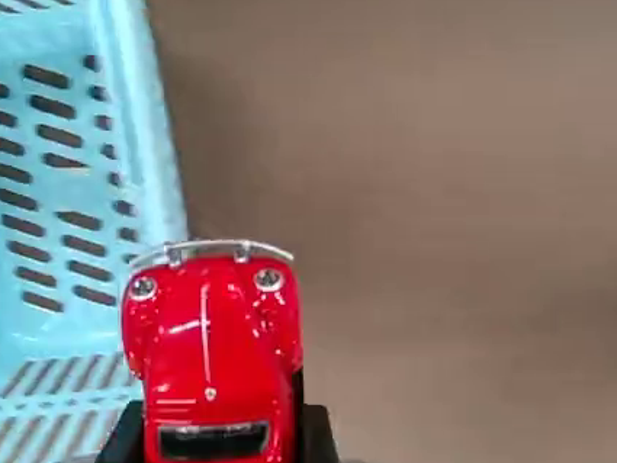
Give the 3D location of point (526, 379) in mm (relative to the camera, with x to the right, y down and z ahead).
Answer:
(179, 122, 476)

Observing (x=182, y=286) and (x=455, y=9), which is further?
(x=455, y=9)

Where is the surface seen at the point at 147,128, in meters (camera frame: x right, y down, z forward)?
(-0.070, -0.045, 0.241)

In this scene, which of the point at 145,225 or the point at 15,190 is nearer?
the point at 145,225

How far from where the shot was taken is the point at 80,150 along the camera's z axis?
418 millimetres

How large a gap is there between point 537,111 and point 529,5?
0.07 meters

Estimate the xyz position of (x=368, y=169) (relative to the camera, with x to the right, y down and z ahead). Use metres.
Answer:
(0.044, -0.046, 0.429)

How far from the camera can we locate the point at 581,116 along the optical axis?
16.66 inches

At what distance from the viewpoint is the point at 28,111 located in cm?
40.9

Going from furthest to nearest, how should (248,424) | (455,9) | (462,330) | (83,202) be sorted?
(462,330)
(83,202)
(455,9)
(248,424)

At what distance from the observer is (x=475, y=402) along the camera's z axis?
1.578ft

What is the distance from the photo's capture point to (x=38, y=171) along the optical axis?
42.2cm

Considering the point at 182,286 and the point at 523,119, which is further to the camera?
the point at 523,119

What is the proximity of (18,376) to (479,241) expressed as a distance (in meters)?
0.38

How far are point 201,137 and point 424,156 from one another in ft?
0.55

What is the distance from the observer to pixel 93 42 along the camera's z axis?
39.8cm

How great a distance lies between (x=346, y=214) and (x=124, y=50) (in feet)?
0.79

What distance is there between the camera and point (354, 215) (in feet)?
1.44

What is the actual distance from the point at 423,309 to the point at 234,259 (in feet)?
1.11

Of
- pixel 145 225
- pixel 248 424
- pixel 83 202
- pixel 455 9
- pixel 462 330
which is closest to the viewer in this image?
pixel 248 424

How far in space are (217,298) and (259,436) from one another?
0.03 m

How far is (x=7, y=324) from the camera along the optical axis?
1.466 feet

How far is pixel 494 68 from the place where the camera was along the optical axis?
41.3 centimetres
